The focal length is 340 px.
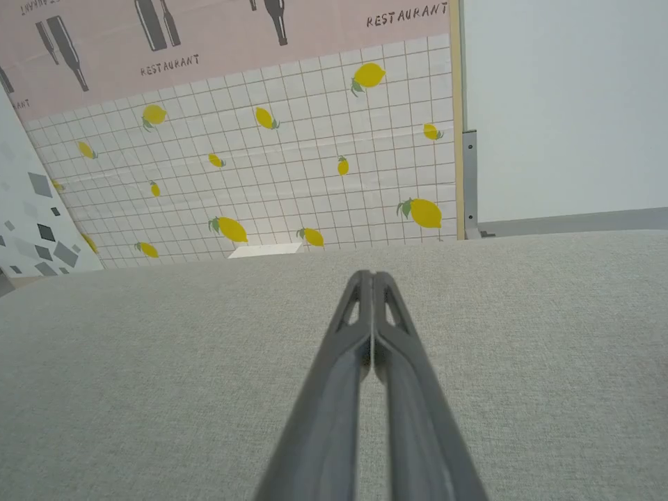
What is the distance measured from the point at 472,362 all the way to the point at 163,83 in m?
0.989

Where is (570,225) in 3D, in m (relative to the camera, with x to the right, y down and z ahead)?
(0.729, -0.076, 1.003)

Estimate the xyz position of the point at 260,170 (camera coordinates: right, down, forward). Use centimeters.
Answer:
(-19.9, -21.9, 96.0)

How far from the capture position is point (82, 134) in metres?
1.029

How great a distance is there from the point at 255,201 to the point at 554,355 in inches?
35.12

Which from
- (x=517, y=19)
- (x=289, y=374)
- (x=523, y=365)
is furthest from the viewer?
(x=517, y=19)

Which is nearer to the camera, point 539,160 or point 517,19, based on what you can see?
point 517,19

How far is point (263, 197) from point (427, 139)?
18.81 inches

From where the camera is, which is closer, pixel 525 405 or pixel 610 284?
pixel 525 405

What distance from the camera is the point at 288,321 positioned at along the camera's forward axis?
0.335 m

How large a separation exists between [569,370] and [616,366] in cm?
3.2

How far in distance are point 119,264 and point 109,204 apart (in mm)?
241

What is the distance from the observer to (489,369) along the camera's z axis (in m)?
0.238

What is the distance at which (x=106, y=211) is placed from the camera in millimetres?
1155

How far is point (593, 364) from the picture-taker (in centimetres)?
22.4

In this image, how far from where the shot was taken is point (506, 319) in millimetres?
277

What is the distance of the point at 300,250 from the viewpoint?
1.020 metres

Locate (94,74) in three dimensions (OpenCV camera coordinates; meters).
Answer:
(-0.631, -0.464, 0.929)

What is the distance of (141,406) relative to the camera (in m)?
0.278

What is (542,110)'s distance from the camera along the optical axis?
34.50 inches

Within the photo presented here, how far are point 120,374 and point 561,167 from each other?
109.7cm

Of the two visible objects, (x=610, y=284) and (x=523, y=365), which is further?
(x=610, y=284)

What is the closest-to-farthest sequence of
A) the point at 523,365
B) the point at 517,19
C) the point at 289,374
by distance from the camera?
the point at 523,365 → the point at 289,374 → the point at 517,19
